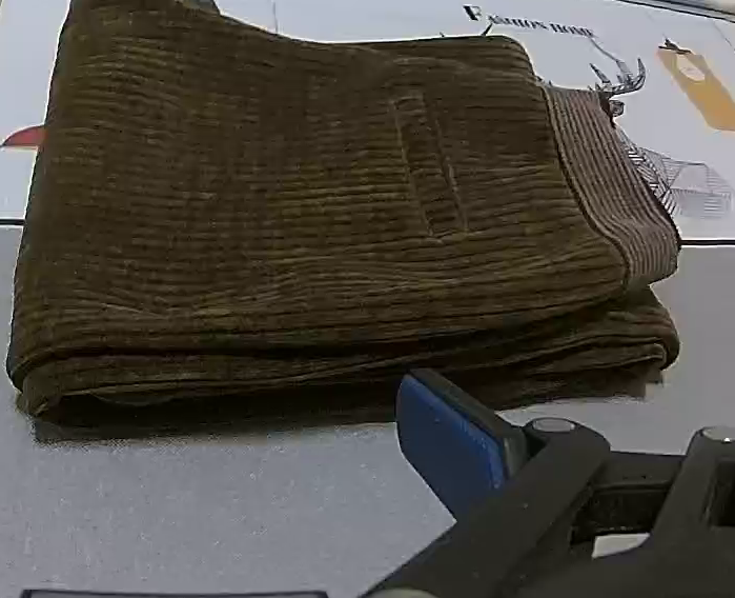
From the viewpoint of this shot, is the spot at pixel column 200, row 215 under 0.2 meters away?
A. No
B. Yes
A.
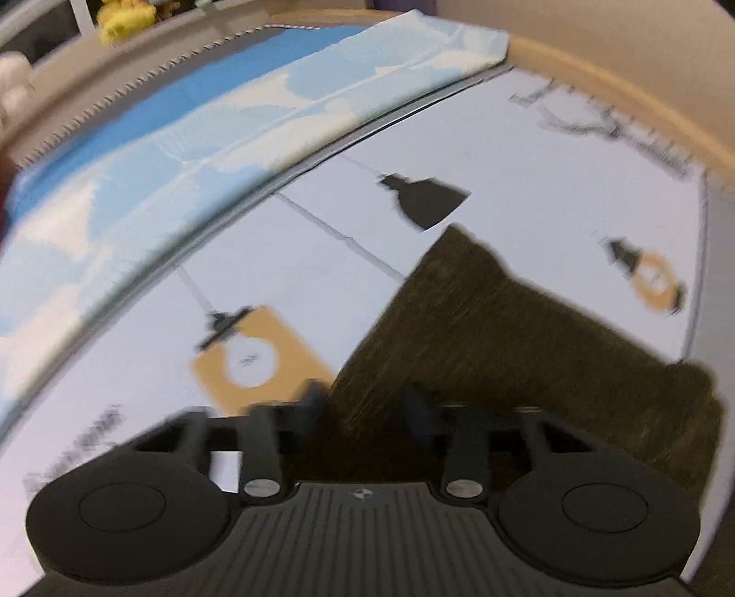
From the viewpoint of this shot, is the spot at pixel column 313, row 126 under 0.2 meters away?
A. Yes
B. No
B.
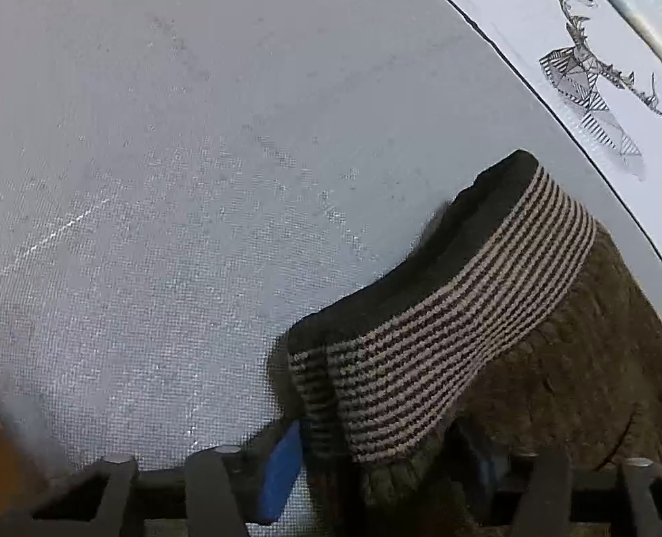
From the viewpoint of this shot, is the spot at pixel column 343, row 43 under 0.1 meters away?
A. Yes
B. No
B.
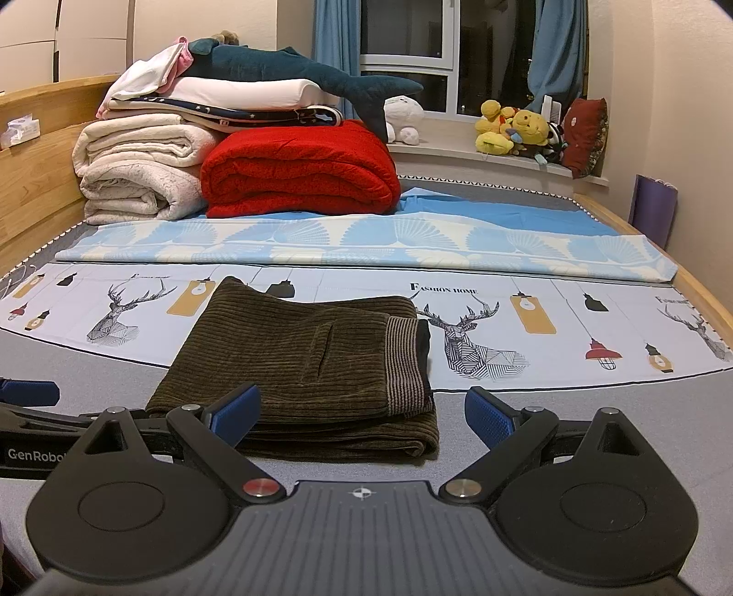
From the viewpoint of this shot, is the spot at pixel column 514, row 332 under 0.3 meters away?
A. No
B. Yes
A.
